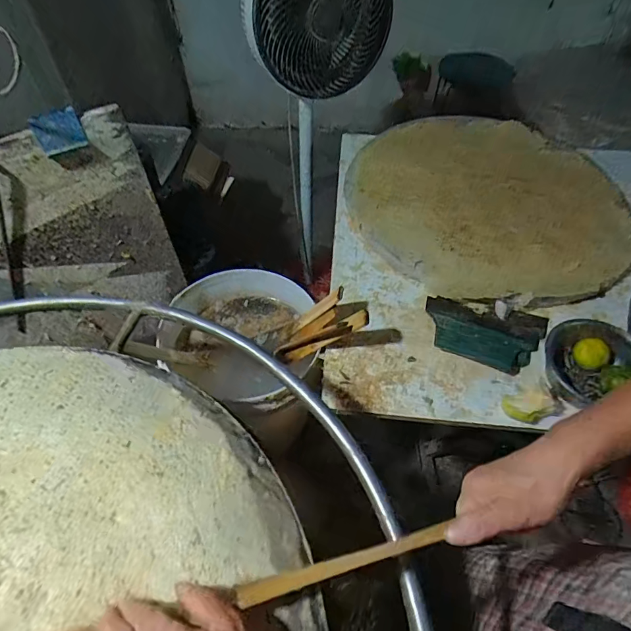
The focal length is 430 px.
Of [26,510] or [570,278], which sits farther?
[570,278]

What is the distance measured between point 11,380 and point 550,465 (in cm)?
55.7

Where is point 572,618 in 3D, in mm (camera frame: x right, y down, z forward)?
(274, 324, 462)

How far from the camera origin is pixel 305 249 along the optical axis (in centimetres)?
153.4

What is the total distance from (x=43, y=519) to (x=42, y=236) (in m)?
0.508

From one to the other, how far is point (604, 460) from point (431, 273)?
0.514 m

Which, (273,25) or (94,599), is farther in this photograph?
(273,25)

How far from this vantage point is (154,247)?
86.1 cm

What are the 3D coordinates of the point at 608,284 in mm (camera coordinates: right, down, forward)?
(548, -57, 809)

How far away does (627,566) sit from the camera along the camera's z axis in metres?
0.473

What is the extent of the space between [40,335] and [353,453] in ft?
2.210

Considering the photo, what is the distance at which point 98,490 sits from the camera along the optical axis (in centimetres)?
41.5

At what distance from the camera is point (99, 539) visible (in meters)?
0.389

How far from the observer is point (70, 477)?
0.422 meters

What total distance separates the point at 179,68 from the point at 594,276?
7.047 ft

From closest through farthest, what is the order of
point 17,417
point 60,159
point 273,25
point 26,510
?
1. point 26,510
2. point 17,417
3. point 60,159
4. point 273,25

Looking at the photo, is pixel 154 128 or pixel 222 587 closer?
pixel 222 587

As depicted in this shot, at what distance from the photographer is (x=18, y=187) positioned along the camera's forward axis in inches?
26.33

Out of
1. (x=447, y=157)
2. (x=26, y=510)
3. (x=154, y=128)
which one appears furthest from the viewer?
(x=154, y=128)

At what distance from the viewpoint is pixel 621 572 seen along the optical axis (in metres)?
0.467

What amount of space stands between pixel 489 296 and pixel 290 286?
0.377 metres

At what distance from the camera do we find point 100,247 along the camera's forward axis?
801 millimetres

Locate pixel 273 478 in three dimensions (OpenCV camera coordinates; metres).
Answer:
(-0.041, 0.161, 0.427)
